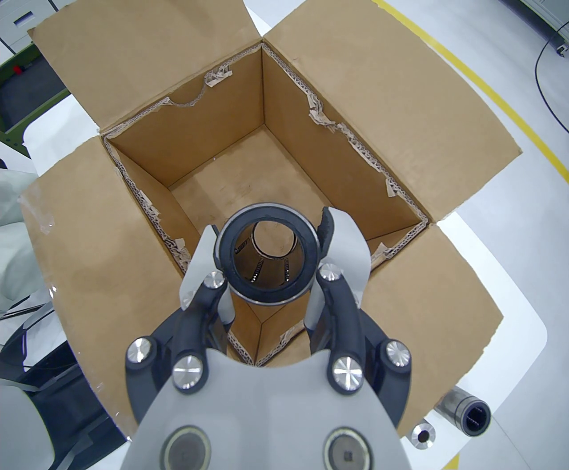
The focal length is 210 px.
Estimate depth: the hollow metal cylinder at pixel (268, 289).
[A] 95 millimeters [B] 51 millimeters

A

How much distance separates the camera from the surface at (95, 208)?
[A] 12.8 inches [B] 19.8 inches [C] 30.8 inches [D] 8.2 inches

D

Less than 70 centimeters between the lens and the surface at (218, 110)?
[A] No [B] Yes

B

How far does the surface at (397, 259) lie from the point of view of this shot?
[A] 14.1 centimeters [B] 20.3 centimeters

B

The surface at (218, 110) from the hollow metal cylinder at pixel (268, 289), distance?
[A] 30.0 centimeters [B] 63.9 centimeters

A

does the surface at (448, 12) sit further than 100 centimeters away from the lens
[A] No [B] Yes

B

